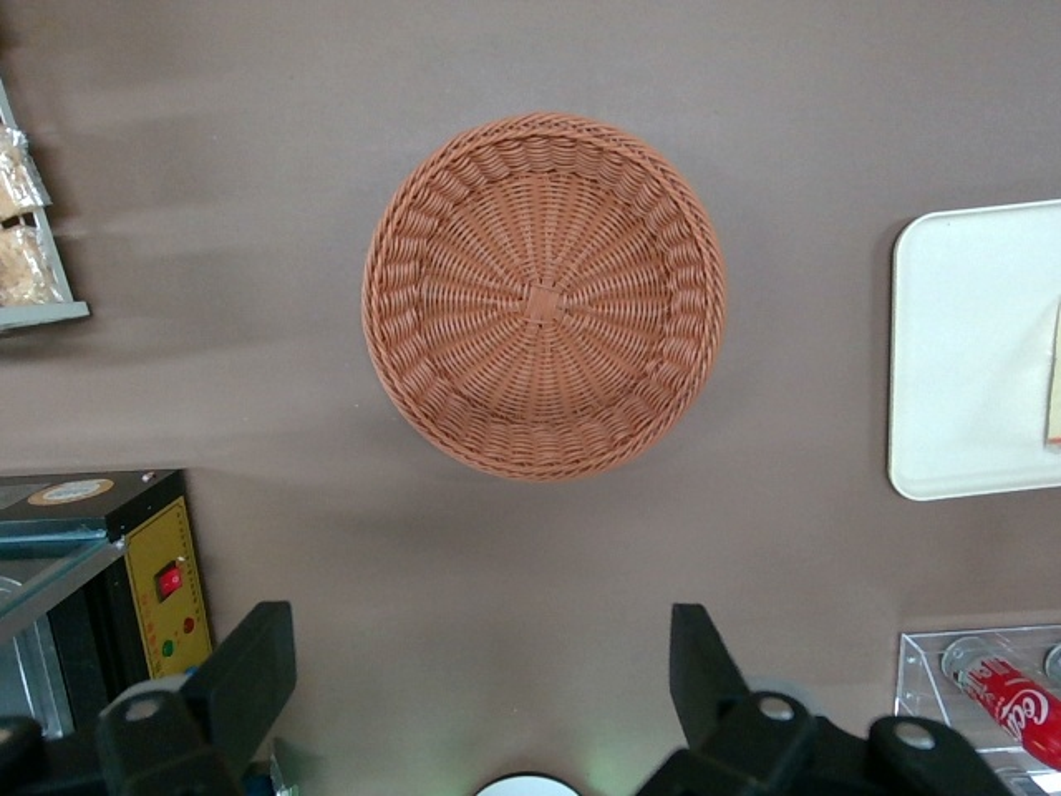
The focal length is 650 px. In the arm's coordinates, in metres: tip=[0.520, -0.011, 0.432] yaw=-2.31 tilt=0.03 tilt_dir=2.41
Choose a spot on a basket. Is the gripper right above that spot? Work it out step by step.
Basket: pixel (546, 297)
Where the gripper would land: (518, 373)
Error right in the picture: about 0.026 m
Error up in the picture: about 0.065 m
Picture right, in the arm's axes = (cos(yaw), sin(yaw)) = (cos(-2.31), sin(-2.31)) = (-0.674, -0.739)
Picture up, in the arm's axes = (-sin(yaw), cos(yaw)) = (0.739, -0.674)
Move = error right * picture right + error up * picture up = 0.026 * (-0.674, -0.739) + 0.065 * (0.739, -0.674) = (0.031, -0.063) m
New position = tip + move = (0.520, -0.011) + (0.031, -0.063) = (0.551, -0.074) m
Distance to move = sqrt(0.031^2 + (-0.063)^2) = 0.070 m
Lined up (within 0.02 m)? 0.070 >= 0.02, so no
